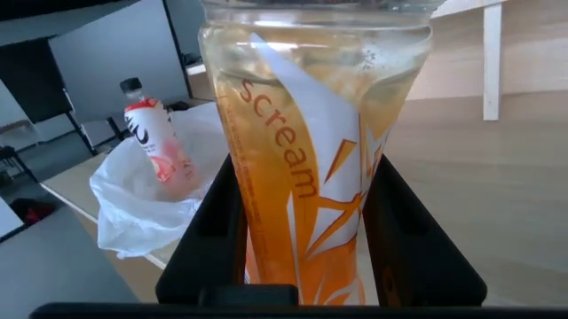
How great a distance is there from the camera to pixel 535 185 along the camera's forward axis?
0.29m

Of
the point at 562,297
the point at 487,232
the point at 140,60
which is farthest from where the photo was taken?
the point at 140,60

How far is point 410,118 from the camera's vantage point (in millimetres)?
521

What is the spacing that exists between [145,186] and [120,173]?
0.05m

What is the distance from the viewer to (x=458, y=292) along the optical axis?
6.5 cm

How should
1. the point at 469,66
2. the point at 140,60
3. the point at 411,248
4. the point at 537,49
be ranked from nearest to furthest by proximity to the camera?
the point at 411,248 < the point at 537,49 < the point at 469,66 < the point at 140,60

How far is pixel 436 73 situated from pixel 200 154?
47.2 centimetres

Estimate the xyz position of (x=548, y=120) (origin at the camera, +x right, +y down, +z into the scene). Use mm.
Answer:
(355, -53, 381)

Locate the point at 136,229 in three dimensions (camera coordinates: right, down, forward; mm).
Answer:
(-205, 99, 406)

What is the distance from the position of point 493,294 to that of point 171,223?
1.183 ft

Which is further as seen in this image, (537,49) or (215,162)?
(215,162)

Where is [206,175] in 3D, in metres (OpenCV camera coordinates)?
(-0.144, 0.030, 0.555)

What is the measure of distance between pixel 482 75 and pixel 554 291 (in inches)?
15.68

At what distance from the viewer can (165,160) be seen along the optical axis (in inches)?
19.47

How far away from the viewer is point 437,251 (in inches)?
2.93

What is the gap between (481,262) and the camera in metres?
0.24

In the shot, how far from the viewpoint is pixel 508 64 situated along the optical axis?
1.474 feet

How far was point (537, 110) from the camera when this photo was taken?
40.7 cm

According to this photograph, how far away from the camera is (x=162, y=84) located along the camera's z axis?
0.85 meters

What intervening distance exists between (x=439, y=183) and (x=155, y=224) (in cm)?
37.3

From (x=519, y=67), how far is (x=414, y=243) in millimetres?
523

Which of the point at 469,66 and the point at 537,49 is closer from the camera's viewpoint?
the point at 537,49

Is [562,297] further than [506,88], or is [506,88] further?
[506,88]
